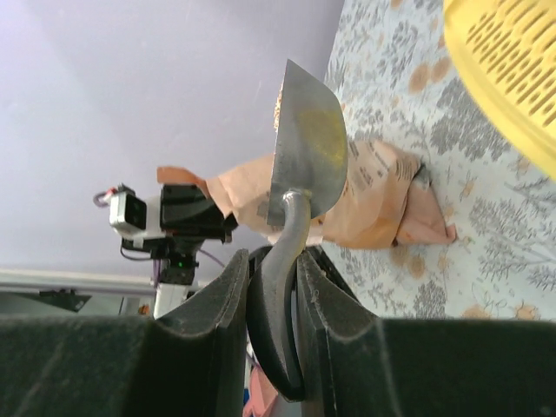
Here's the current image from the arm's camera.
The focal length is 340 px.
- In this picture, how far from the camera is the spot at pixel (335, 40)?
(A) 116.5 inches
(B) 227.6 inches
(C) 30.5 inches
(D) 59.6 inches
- (C)
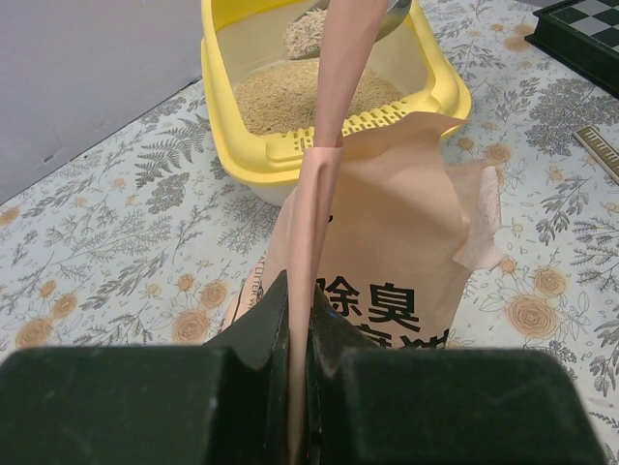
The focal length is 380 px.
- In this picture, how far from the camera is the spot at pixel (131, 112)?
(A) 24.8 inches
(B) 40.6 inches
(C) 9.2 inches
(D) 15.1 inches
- (A)
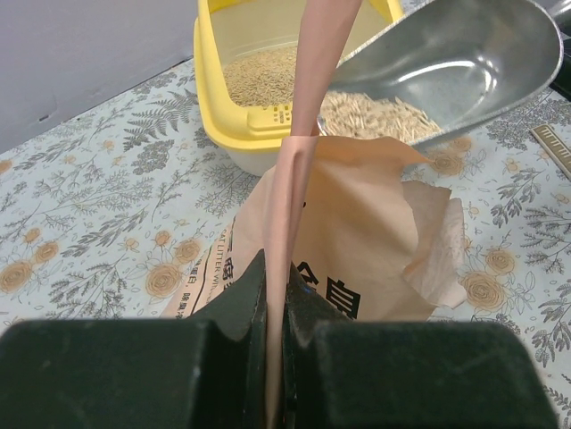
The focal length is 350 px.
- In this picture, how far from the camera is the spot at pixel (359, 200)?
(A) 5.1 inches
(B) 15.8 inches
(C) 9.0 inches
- (A)
